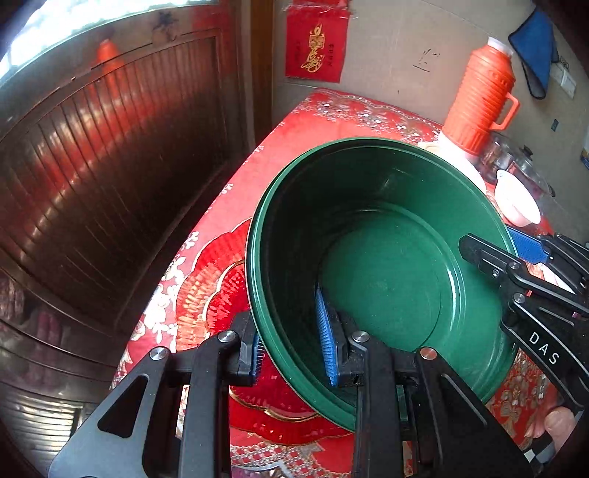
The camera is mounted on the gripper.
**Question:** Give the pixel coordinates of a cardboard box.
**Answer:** Not in frame

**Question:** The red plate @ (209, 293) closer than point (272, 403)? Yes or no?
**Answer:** No

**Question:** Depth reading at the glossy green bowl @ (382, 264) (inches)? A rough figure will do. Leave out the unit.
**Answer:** 6

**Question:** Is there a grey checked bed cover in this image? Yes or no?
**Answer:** No

